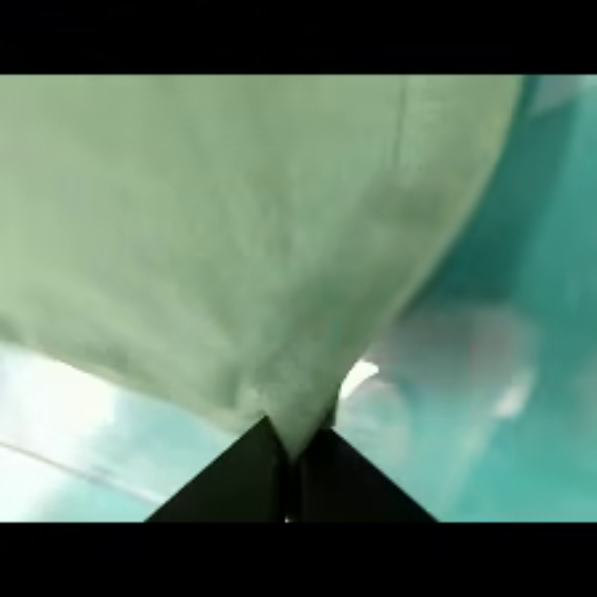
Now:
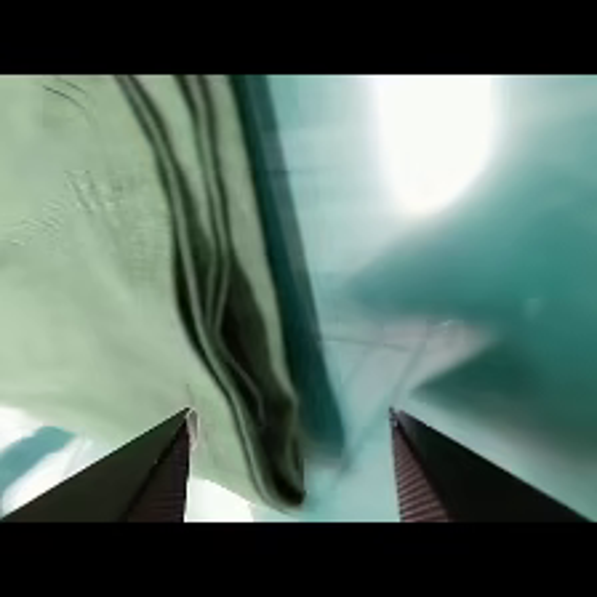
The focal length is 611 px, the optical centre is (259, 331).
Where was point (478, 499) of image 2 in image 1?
on the gripper
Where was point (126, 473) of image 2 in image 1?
on the gripper
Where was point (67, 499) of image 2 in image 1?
on the gripper
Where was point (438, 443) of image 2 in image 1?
on the gripper
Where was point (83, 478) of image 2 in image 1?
on the gripper
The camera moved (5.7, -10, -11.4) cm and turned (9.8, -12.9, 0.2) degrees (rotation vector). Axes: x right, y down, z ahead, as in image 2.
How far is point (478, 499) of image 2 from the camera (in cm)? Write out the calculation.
Same point in image 1: it moves with the camera, so can't triangulate
Depth by eye ≈ 11.4 cm
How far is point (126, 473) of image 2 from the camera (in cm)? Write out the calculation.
Same point in image 1: it moves with the camera, so can't triangulate
Depth by eye ≈ 12.6 cm
